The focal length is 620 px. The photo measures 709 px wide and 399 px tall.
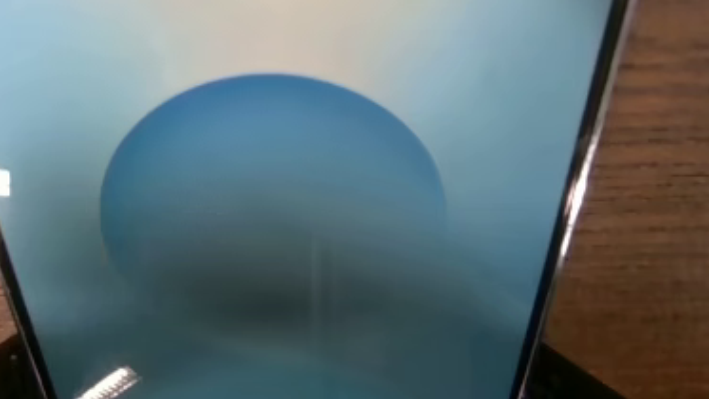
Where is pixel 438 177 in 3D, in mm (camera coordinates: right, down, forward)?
(9, -3, 72)

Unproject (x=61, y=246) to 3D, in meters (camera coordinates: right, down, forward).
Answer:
(-0.036, 0.006, 0.072)

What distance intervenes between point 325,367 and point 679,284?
0.055 m

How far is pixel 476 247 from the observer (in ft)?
0.254

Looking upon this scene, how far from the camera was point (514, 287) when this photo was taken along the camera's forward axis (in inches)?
3.20

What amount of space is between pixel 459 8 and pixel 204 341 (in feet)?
0.173

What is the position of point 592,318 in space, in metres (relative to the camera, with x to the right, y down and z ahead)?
(0.036, 0.018, 0.101)

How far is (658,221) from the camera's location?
9.2 centimetres

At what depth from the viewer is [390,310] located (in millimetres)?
81

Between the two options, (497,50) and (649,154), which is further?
(649,154)

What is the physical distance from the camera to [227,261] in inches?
2.97

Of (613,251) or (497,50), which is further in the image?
(613,251)

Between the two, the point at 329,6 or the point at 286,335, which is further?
the point at 286,335

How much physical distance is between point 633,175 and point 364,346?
4.3 centimetres

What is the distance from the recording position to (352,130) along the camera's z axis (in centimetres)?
6.7

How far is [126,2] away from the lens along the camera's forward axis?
58 millimetres

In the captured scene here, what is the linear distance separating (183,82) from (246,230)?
0.78 inches

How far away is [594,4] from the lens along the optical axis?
0.063 meters

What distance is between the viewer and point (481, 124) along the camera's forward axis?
6.9 cm
